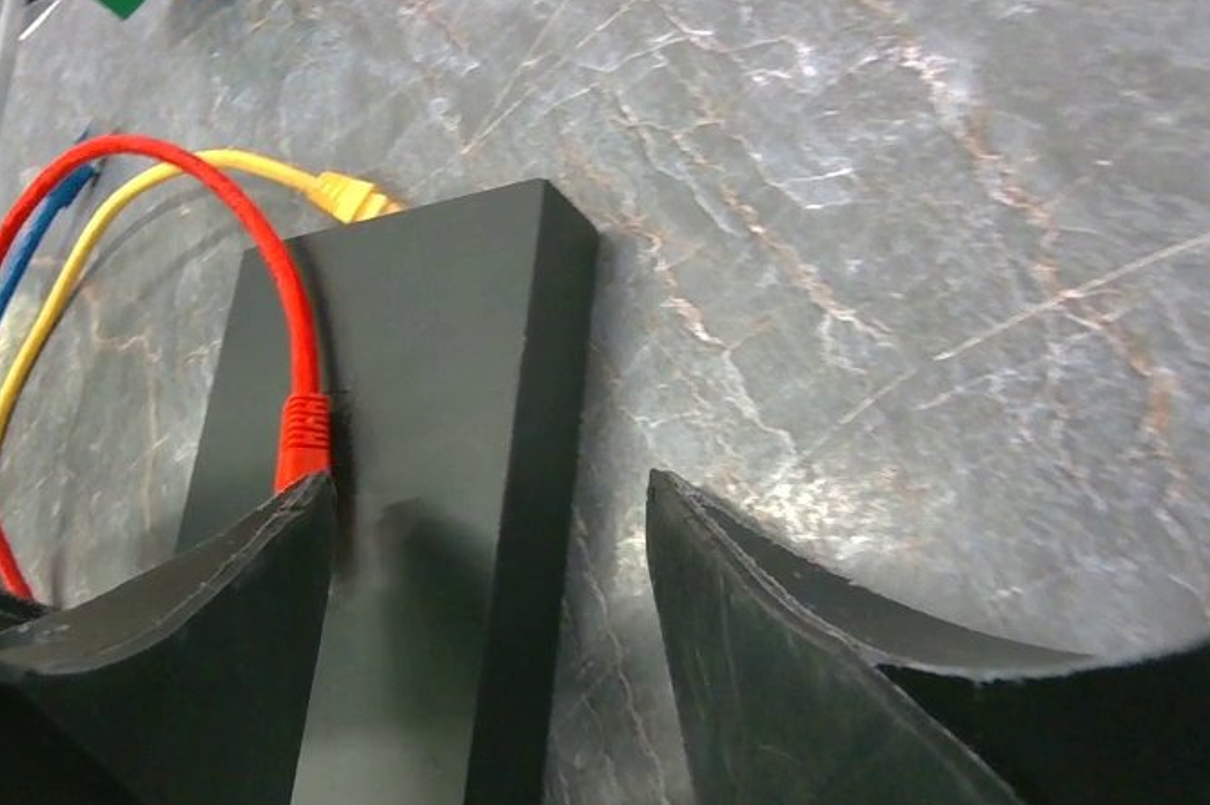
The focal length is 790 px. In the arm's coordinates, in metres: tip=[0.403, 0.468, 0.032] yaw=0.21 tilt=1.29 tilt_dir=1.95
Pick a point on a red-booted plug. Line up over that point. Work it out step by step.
Red-booted plug: pixel (305, 412)
Where the gripper would land: (490, 488)
Error right in the image ≈ -0.041 m
Error up in the image ≈ 0.020 m
Image right, in the arm's axes = (cos(yaw), sin(yaw)) = (cos(0.21), sin(0.21)) = (0.978, 0.208)
Image up, in the arm's axes = (-sin(yaw), cos(yaw)) = (-0.208, 0.978)
Move = error right * image right + error up * image up = -0.041 * (0.978, 0.208) + 0.020 * (-0.208, 0.978) = (-0.044, 0.011) m
Goal = tip + move = (0.403, 0.468) + (-0.044, 0.011) = (0.359, 0.479) m
Length of the move = sqrt((-0.044)^2 + 0.011^2) = 0.045 m
Lined up already (within 0.02 m)? 0.045 >= 0.02, so no
